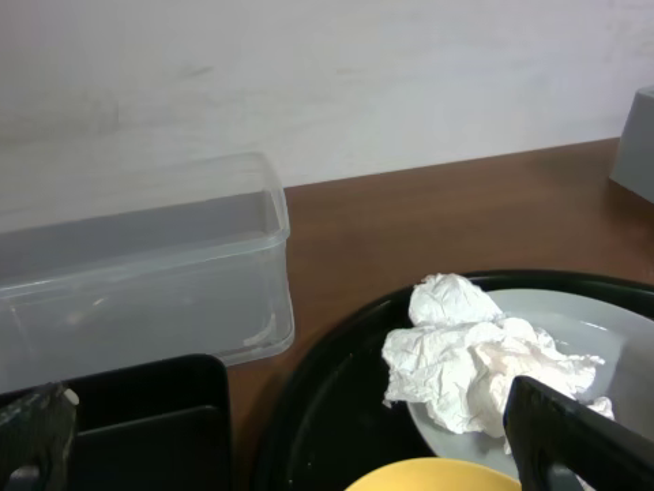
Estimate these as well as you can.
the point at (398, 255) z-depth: 45.2 centimeters
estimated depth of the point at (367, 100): 58.6 centimeters
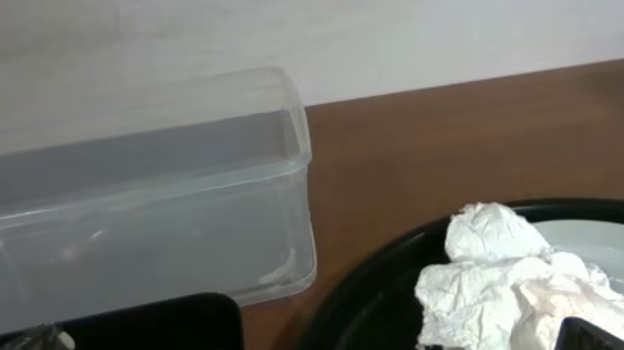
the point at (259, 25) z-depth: 57.3 centimeters
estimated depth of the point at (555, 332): 25.5 centimeters
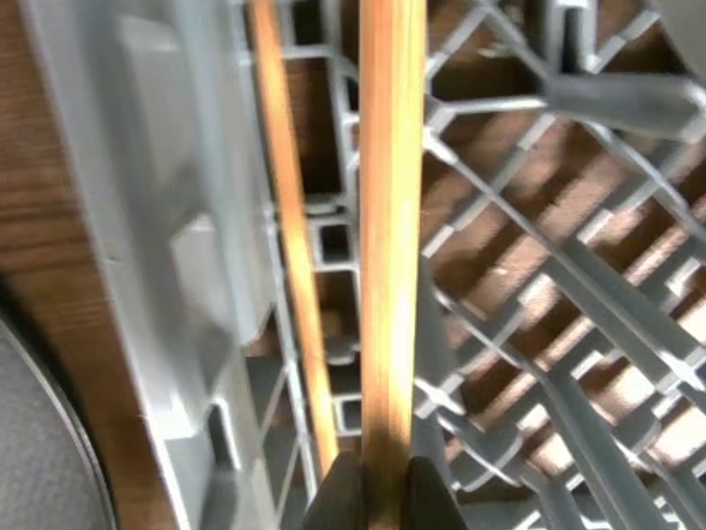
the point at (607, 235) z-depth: 20.2 centimeters
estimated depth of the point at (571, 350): 20.7 centimeters
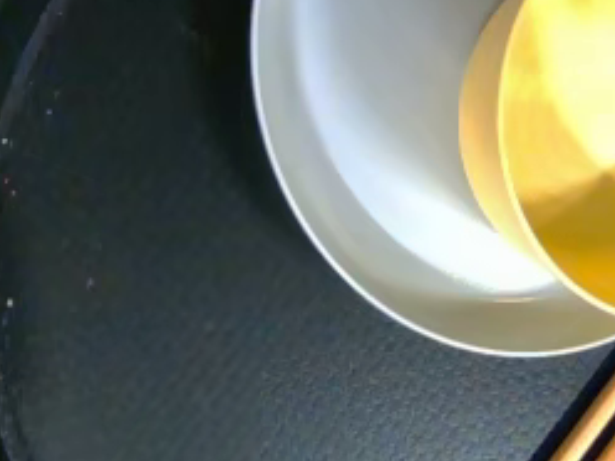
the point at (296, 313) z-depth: 25.5 centimeters
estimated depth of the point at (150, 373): 24.3 centimeters
